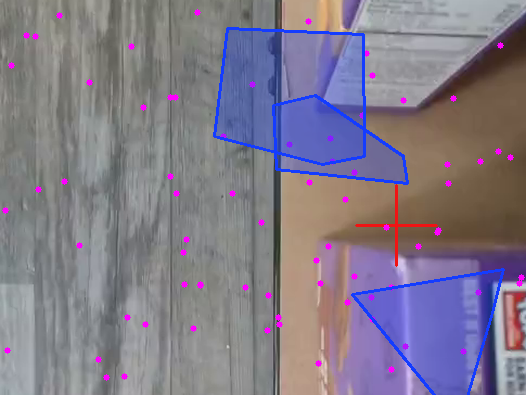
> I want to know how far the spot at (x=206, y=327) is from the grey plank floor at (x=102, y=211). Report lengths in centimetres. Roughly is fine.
9
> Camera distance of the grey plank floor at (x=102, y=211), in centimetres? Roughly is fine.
38
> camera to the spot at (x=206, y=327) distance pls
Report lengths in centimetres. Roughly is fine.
37
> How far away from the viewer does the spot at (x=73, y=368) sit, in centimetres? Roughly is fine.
37
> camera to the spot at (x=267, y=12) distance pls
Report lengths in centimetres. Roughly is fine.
38
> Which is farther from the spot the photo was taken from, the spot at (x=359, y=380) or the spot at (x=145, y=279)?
spot at (x=145, y=279)
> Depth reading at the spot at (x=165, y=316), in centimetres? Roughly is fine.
38
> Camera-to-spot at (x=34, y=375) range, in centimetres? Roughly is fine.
37
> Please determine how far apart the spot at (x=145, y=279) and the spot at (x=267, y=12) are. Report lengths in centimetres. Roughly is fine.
17
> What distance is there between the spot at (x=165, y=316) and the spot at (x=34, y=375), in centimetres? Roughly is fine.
8
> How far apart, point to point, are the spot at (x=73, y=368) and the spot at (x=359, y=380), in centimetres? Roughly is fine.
26
